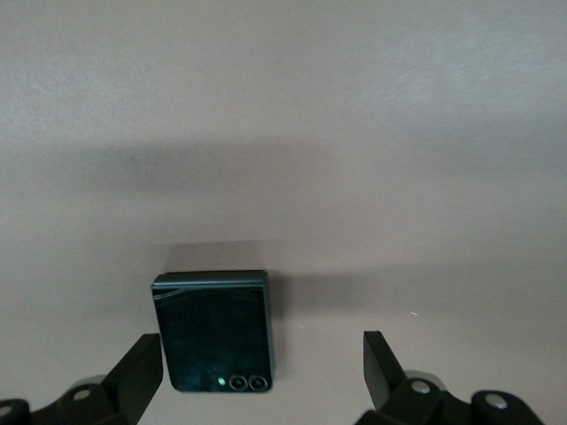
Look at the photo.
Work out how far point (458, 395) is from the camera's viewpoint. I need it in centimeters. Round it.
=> 23
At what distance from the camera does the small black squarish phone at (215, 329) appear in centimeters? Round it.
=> 21
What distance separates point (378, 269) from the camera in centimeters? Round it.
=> 21
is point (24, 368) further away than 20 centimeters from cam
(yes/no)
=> yes
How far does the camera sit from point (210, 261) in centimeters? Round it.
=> 22
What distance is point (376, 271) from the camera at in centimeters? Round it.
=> 21
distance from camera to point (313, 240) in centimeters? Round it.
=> 21
